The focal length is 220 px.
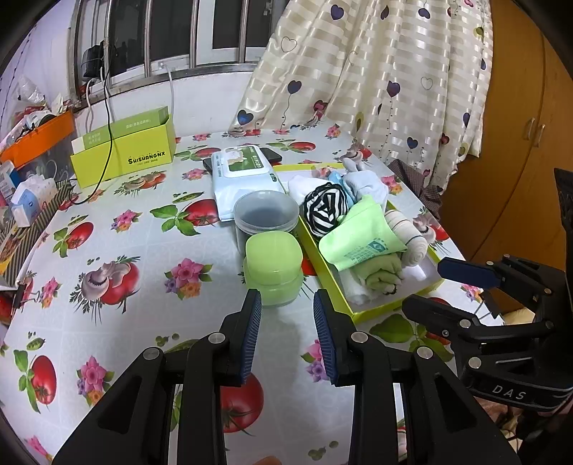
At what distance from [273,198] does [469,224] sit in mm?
986

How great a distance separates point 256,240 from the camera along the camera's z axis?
19.3 centimetres

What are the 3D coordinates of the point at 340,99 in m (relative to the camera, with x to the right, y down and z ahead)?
(0.176, -0.443, 0.578)

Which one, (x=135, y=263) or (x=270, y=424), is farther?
(x=135, y=263)

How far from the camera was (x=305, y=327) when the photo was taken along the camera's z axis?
0.200 meters

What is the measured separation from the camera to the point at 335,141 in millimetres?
536

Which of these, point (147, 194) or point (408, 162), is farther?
point (408, 162)

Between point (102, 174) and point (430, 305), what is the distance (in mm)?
528

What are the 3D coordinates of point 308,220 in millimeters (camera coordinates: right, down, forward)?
(28, -23, 257)

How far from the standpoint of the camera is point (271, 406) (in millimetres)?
142

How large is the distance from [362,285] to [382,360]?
5.68 inches

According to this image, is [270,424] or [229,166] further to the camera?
[229,166]

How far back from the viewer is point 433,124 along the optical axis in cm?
60.9

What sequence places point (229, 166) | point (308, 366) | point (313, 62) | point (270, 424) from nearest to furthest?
1. point (270, 424)
2. point (308, 366)
3. point (229, 166)
4. point (313, 62)

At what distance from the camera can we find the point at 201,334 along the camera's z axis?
0.604 ft

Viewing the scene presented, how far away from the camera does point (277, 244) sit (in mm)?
192

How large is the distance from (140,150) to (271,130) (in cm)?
39.9

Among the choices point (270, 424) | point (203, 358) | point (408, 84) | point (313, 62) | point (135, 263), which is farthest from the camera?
point (408, 84)

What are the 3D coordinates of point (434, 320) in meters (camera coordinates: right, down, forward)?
(0.089, 0.048, 0.103)

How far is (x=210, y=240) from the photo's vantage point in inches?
10.79

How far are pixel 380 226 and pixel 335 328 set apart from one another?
0.172 m

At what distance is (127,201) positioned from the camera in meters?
0.326

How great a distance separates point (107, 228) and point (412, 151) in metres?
0.984
